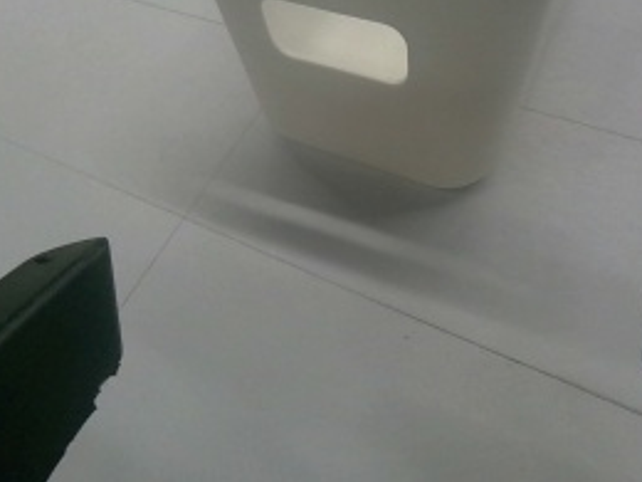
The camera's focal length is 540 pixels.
farthest of the point at (23, 117) and the white bin located at (364, 129):
the point at (23, 117)
the point at (238, 404) depth value:
0.163 meters
the point at (156, 337) depth value:
0.177 meters
the point at (270, 90) depth estimate:
0.173 meters
the point at (16, 354) camera depth:
0.066 meters
the point at (408, 211) camera depth:
0.185 meters
est. distance the white bin located at (364, 129) to the point at (238, 404):
0.092 meters
measured depth of the point at (579, 161):
0.186 meters
